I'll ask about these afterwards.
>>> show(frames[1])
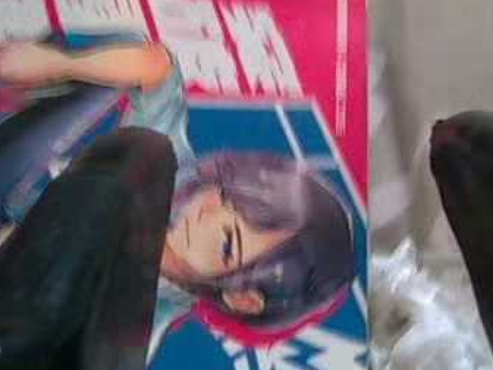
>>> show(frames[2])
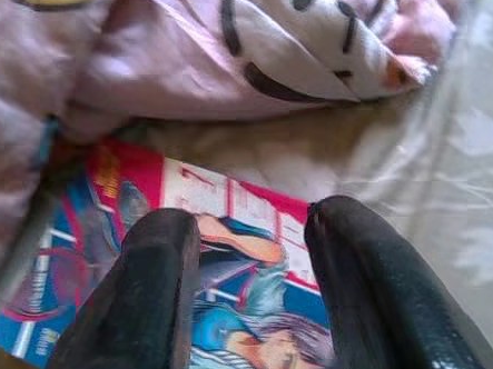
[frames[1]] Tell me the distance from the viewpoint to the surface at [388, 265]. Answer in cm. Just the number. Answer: 16.1
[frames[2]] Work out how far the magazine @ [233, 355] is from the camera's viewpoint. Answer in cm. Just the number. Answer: 25.4
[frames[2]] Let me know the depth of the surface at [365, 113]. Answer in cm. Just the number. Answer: 31.2
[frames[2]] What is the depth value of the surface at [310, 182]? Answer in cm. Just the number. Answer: 30.1
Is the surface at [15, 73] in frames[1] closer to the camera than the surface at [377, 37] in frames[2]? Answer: yes
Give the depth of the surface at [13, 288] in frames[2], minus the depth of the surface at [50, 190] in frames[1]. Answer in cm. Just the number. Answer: 20.5
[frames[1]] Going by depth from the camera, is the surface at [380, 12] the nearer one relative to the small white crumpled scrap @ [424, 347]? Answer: no
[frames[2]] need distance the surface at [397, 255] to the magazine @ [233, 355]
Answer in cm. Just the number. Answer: 20.6
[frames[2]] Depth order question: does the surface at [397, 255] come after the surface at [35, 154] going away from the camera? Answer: no
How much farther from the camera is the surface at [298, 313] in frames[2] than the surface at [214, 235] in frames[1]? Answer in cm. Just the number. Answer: 9.0
